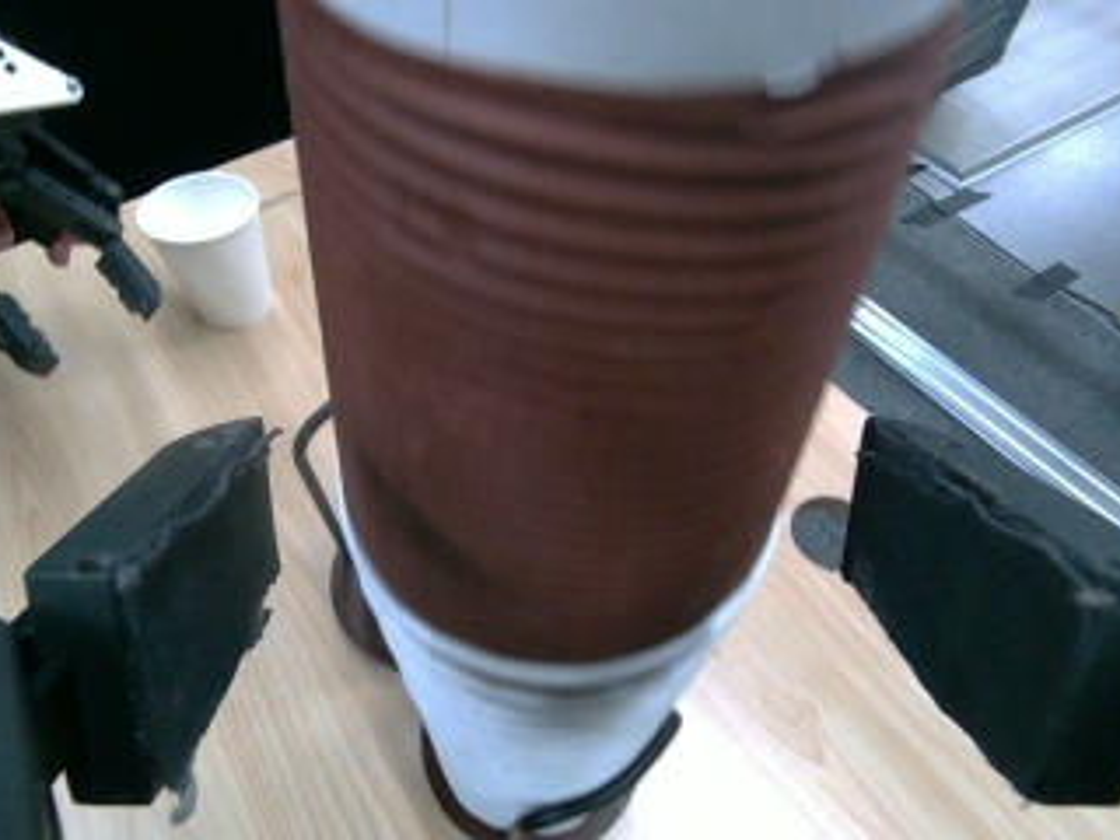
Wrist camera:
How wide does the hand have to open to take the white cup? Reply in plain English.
Looks like 6.9 cm.
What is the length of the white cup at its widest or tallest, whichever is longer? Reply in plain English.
I'd guess 10.6 cm.
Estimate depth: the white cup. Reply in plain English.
52.9 cm from the camera.
